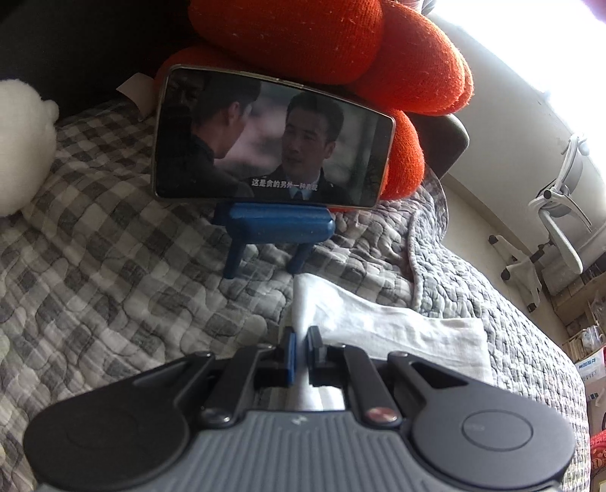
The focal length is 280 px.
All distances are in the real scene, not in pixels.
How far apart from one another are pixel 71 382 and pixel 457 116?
217.7cm

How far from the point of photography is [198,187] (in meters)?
0.150

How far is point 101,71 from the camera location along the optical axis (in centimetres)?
22.3

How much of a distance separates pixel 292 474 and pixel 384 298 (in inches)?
7.93

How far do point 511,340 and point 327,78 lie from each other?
1.210 feet

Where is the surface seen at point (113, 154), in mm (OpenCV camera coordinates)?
(-185, -112, 223)

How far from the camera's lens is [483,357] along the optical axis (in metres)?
0.179

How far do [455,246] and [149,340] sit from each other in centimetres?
149.1

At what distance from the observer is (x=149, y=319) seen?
15.9 cm

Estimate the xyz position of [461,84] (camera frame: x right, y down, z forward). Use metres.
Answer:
(0.164, -0.183, 0.204)

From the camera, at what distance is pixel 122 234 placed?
6.75 inches

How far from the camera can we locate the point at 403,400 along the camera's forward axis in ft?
0.263

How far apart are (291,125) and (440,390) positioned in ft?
0.516

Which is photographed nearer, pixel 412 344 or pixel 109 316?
pixel 109 316

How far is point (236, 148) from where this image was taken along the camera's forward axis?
0.149m

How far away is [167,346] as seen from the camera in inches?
6.09

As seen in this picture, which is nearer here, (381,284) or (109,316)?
(109,316)

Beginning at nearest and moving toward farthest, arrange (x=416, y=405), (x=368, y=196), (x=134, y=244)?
1. (x=416, y=405)
2. (x=134, y=244)
3. (x=368, y=196)

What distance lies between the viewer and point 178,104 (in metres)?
0.122

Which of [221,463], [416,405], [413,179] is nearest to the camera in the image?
[221,463]

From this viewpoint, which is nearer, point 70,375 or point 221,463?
point 221,463

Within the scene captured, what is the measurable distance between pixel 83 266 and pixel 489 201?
2.362 metres

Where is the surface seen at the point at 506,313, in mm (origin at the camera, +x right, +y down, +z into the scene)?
(300, 67, 321)
